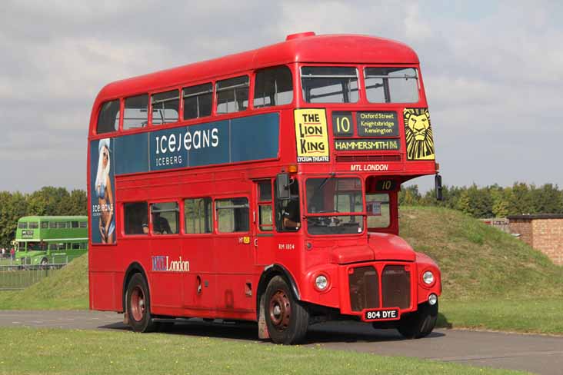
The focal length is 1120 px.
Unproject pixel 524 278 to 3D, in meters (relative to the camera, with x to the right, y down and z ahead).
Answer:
(7.00, 2.62, 32.19)

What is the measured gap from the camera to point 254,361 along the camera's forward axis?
14.1m

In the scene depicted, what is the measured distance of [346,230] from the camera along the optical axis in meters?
18.1

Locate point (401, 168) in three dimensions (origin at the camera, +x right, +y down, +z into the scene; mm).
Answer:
(1991, -312, 18531)

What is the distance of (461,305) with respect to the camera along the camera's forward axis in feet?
88.4

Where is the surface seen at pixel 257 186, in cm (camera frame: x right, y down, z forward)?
(-41, -2, 1906)

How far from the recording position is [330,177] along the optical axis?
18.0 metres

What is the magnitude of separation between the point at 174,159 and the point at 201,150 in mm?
1064

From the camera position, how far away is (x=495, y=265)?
32.8m

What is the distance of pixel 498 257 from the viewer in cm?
3394

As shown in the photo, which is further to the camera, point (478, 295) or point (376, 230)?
point (478, 295)

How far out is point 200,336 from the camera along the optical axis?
71.7 feet

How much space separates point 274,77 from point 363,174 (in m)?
2.19

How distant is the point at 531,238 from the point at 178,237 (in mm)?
24013

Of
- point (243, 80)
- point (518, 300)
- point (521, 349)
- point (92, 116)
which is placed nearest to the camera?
point (521, 349)

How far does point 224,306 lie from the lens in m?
20.2

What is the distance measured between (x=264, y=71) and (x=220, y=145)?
1864mm

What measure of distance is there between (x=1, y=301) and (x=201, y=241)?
2548cm

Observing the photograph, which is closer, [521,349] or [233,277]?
[521,349]

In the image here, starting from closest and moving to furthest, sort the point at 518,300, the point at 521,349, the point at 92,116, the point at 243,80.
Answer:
the point at 521,349
the point at 243,80
the point at 92,116
the point at 518,300

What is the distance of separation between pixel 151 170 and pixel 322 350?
25.9ft

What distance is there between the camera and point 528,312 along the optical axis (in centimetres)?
2234

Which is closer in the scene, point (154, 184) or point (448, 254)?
point (154, 184)
